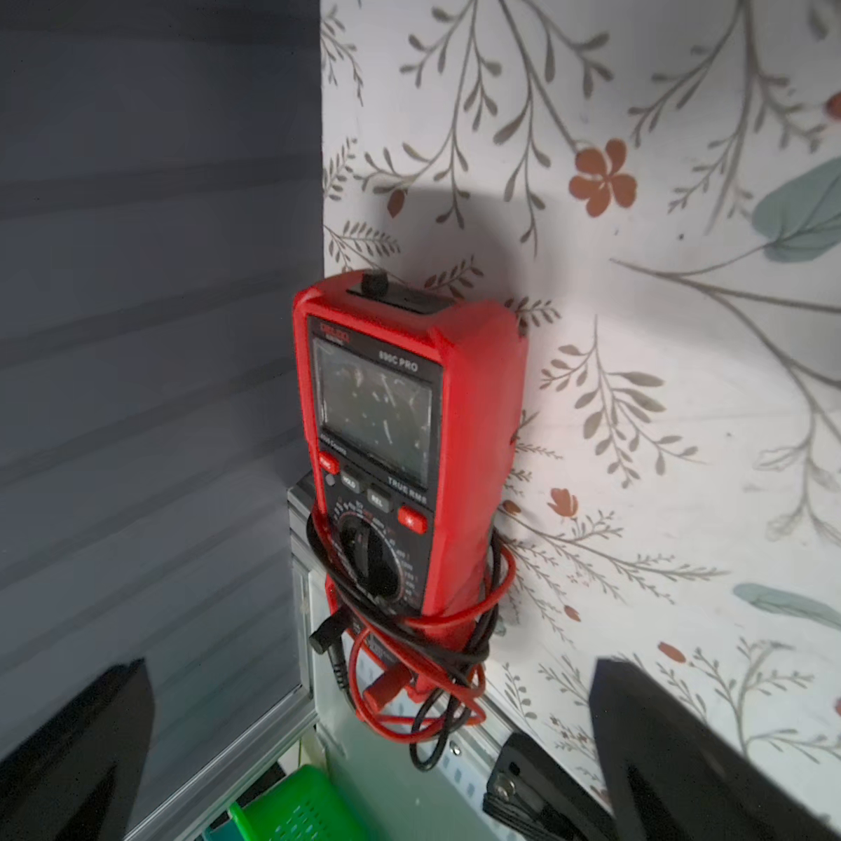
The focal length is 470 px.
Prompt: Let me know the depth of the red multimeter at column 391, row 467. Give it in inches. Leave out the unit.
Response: 6.7

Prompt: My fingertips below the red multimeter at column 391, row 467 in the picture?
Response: yes

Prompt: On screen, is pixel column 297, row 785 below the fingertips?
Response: yes

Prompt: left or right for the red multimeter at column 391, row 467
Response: right

